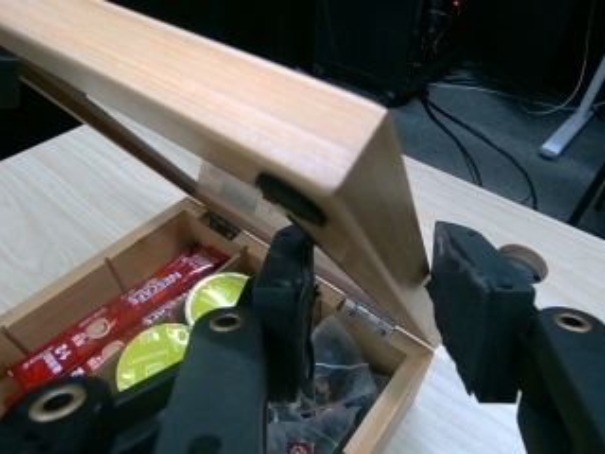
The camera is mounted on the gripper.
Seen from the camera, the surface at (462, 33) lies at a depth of 193.4 cm.
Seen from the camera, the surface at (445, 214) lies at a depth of 43.2 cm.
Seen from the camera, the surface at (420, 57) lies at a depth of 174.5 cm.
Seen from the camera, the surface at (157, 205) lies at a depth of 45.2 cm.
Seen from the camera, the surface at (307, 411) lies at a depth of 23.6 cm.
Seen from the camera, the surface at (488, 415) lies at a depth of 28.5 cm.
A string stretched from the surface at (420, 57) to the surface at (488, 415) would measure 174.3 cm.
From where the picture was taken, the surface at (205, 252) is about 33.5 cm away.
